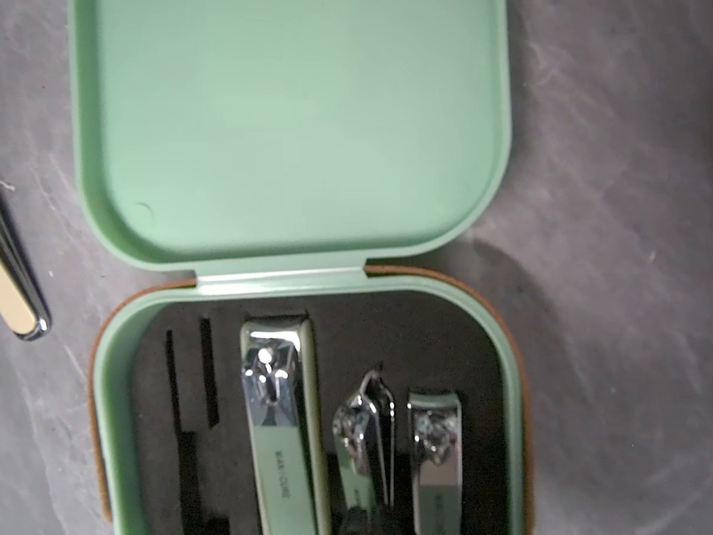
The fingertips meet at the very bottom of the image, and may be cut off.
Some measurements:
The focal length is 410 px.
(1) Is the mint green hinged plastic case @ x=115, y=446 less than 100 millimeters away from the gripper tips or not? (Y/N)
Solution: Y
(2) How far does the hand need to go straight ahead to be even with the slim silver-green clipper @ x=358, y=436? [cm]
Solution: Around 1.4 centimeters to go.
